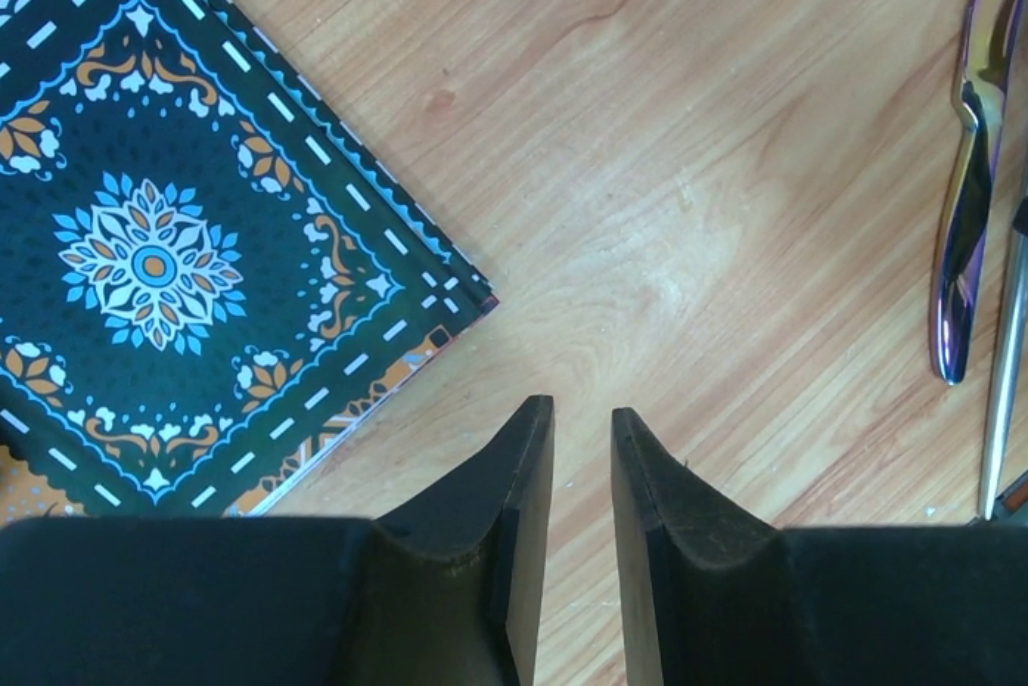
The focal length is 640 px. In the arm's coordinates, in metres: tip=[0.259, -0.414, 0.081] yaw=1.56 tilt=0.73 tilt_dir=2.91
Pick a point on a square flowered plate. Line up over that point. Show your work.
Square flowered plate: pixel (208, 286)
Going straight down, the gripper lands at: (542, 361)
Error right in the picture ≈ -0.099 m
Error up in the picture ≈ 0.025 m
Picture right, in the arm's axes = (cos(yaw), sin(yaw)) = (cos(1.56), sin(1.56)) = (0.011, 1.000)
Picture up, in the arm's axes = (-sin(yaw), cos(yaw)) = (-1.000, 0.011)
Move = error right × picture right + error up × picture up = -0.099 × (0.011, 1.000) + 0.025 × (-1.000, 0.011) = (-0.026, -0.099) m
Goal = tip + move = (0.259, -0.414) + (-0.026, -0.099) = (0.233, -0.513) m
Length of the move = √((-0.026)² + (-0.099)²) = 0.102 m
Lined up before moving (within 0.02 m)? 0.102 ≥ 0.02, so no
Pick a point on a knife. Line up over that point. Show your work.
Knife: pixel (994, 14)
Going straight down, the gripper lands at: (542, 361)
Error right in the picture ≈ 0.155 m
Error up in the picture ≈ 0.121 m
Picture right, in the arm's axes = (cos(yaw), sin(yaw)) = (cos(1.56), sin(1.56)) = (0.011, 1.000)
Picture up, in the arm's axes = (-sin(yaw), cos(yaw)) = (-1.000, 0.011)
Move = error right × picture right + error up × picture up = 0.155 × (0.011, 1.000) + 0.121 × (-1.000, 0.011) = (-0.119, 0.156) m
Goal = tip + move = (0.259, -0.414) + (-0.119, 0.156) = (0.140, -0.258) m
Length of the move = √((-0.119)² + 0.156²) = 0.196 m
Lined up before moving (within 0.02 m)? 0.196 ≥ 0.02, so no
